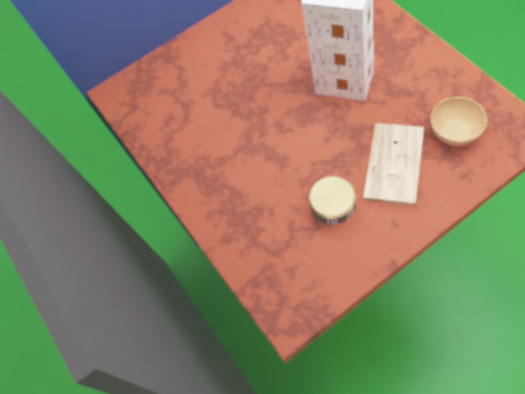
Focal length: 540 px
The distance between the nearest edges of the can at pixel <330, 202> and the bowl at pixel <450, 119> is 18.5 cm.
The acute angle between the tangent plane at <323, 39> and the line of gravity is 0°.
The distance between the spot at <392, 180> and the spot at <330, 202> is 12.8 cm.
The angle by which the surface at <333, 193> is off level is 0°.
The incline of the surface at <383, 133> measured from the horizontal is 0°.
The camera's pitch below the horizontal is 60°.
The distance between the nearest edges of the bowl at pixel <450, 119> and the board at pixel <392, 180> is 1.9 cm.
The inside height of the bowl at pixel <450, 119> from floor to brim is 3.9 cm.
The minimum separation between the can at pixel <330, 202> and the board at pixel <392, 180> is 1.4 cm.
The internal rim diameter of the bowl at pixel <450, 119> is 9.7 cm.
